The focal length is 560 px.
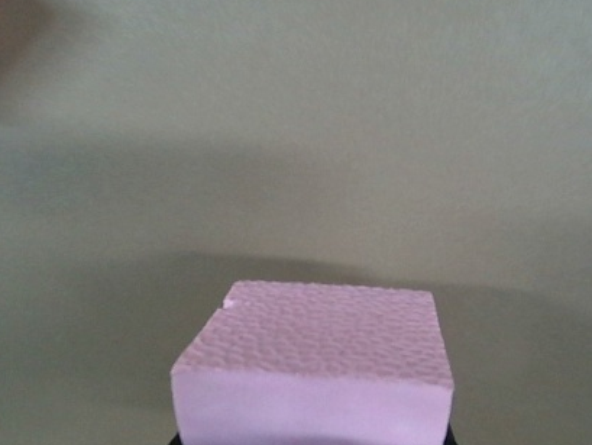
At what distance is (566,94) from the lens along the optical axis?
0.663ft

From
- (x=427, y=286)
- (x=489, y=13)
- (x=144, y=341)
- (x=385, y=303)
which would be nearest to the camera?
(x=385, y=303)

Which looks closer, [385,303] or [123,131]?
[385,303]

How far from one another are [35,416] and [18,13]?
175mm

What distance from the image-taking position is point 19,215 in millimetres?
248

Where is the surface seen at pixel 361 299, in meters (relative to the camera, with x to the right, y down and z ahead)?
(0.020, 0.023, 0.168)

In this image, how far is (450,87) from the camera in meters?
0.208

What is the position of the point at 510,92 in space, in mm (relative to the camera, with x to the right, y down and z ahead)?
(81, -49, 205)

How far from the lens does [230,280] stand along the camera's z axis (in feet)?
0.785

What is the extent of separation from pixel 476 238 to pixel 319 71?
0.090m

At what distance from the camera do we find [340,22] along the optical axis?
8.27 inches

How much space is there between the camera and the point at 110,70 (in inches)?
8.98

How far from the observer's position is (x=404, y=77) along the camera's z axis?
0.691 ft

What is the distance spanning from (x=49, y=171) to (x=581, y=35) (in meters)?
0.216

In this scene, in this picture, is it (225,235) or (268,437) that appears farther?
(225,235)

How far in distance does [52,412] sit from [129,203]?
0.107 metres

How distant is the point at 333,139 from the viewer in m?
0.220

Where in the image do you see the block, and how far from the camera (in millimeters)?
(317, 352), 134 millimeters
